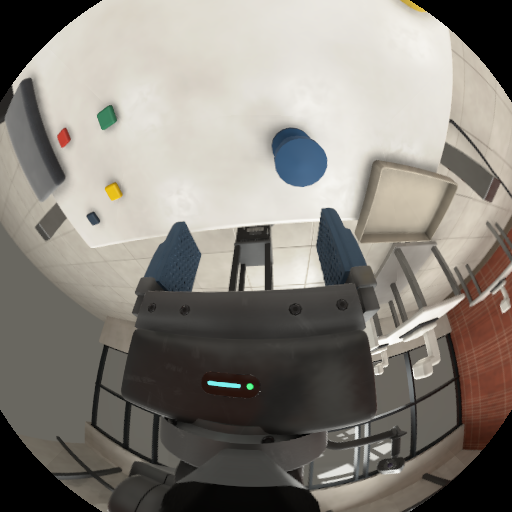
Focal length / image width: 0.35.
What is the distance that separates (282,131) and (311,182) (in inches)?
3.25

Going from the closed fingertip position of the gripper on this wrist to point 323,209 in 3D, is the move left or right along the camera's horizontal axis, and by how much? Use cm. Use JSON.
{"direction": "right", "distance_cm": 4.6}

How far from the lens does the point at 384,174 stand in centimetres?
22.0

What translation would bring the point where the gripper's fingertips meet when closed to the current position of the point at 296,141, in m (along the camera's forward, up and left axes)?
(0.015, 0.093, -0.041)

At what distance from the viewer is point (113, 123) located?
6.10 inches

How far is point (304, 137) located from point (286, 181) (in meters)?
0.052

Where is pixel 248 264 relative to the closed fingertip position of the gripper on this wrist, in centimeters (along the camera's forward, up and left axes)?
(78.6, -6.0, 3.6)

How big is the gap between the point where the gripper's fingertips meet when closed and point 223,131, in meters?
0.169

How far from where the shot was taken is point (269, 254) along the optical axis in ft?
2.445

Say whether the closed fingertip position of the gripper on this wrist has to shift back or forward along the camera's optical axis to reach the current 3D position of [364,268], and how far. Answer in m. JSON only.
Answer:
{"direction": "back", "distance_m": 0.057}

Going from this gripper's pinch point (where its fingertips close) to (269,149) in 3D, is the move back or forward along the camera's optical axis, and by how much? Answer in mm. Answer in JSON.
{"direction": "forward", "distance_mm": 87}

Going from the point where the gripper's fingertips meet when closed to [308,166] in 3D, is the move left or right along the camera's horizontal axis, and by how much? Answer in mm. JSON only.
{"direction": "right", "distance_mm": 55}

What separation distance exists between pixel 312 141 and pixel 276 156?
40 millimetres

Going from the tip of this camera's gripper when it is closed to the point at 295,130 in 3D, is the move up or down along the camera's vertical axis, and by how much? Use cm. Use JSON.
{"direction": "up", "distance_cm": 14.2}

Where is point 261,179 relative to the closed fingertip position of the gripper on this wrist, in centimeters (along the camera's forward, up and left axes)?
(12.4, 9.9, -1.0)

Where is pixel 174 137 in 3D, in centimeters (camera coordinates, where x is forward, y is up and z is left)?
(19.8, 16.8, 11.6)

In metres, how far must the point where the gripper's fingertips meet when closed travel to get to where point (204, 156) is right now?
0.174

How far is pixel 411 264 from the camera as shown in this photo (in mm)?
1528

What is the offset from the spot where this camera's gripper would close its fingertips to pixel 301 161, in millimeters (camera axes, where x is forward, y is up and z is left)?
(28, 77, -47)

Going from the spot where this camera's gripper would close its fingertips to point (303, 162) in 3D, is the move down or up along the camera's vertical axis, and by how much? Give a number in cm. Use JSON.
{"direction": "up", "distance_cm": 7.7}
